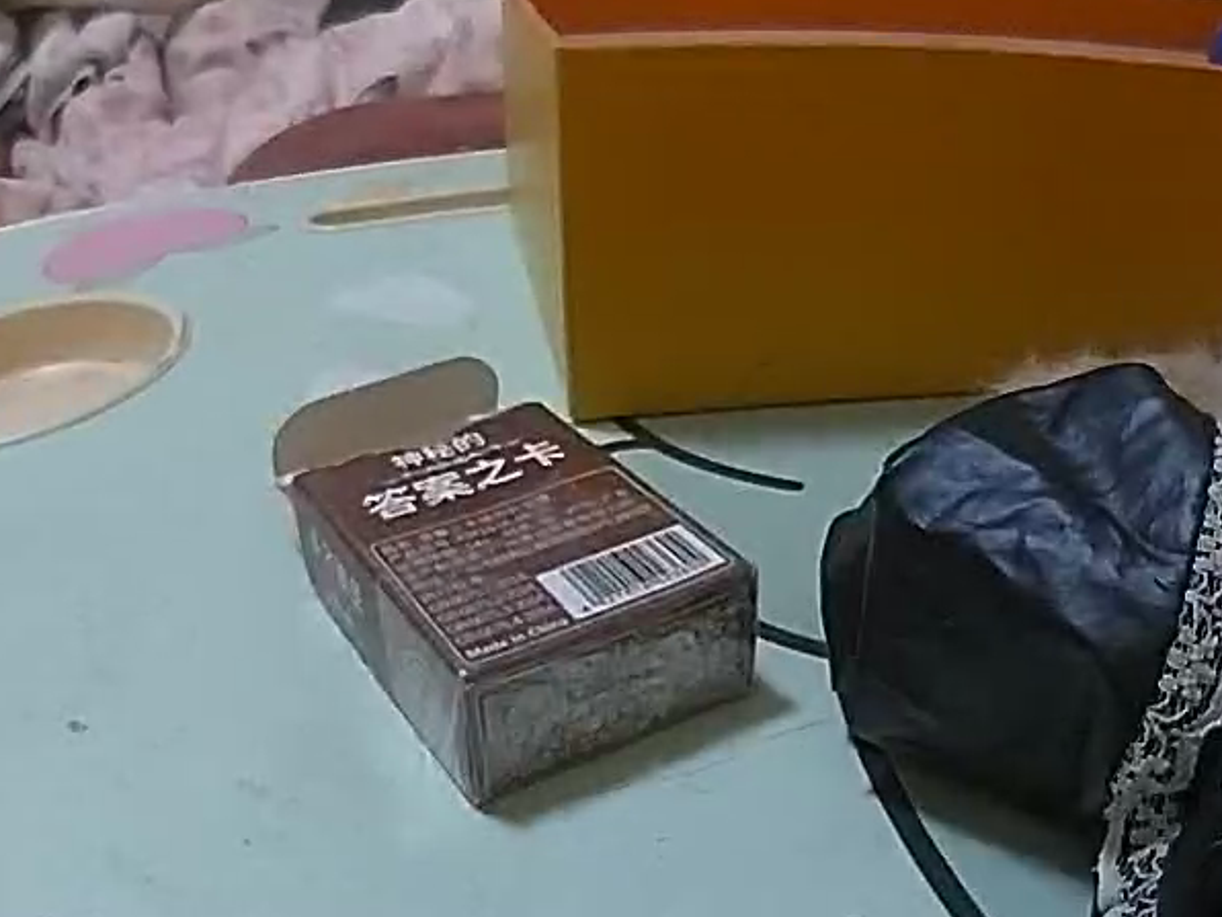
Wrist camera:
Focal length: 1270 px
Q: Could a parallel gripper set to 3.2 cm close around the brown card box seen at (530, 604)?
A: no
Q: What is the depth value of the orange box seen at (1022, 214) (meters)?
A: 0.206 m
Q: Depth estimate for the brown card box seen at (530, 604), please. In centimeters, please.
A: 14.7 cm
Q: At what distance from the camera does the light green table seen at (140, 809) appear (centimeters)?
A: 14.6 cm
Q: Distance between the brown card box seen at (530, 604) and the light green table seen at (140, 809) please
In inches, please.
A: 2.1 in
